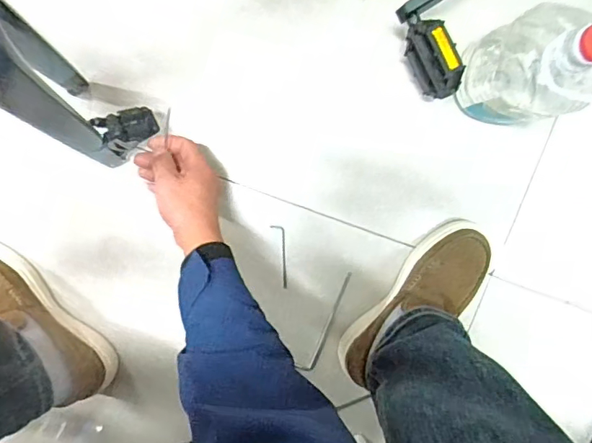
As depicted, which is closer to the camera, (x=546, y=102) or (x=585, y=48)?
(x=585, y=48)

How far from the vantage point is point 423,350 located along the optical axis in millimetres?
507

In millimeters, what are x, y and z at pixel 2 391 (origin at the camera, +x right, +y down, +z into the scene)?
(-311, 181, 539)

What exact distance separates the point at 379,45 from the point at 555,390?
664 mm

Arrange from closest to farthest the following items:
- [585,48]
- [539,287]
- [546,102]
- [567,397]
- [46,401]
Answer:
[585,48]
[46,401]
[546,102]
[567,397]
[539,287]

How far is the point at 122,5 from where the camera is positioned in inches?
25.78

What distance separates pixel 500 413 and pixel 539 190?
65.5 cm

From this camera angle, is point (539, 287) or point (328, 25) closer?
point (328, 25)

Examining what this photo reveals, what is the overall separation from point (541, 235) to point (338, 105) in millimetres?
475

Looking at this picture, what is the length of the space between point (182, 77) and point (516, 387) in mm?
563

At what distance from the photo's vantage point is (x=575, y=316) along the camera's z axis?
0.847 m

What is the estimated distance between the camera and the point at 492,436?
1.064 feet

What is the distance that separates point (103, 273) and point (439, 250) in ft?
1.515

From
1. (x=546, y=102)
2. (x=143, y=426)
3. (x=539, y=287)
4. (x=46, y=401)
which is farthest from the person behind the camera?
(x=539, y=287)

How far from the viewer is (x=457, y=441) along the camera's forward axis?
1.109 ft

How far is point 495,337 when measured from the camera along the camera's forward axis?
103.5 centimetres

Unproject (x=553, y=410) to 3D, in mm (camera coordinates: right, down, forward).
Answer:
(452, 333, 864)

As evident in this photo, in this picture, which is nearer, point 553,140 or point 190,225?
point 190,225

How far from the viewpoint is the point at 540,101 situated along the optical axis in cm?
67.7

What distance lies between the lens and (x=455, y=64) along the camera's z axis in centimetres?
56.3

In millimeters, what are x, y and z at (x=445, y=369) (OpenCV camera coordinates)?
(139, 137, 459)

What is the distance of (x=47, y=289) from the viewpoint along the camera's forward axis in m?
0.692

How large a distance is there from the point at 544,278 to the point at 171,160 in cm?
70.7
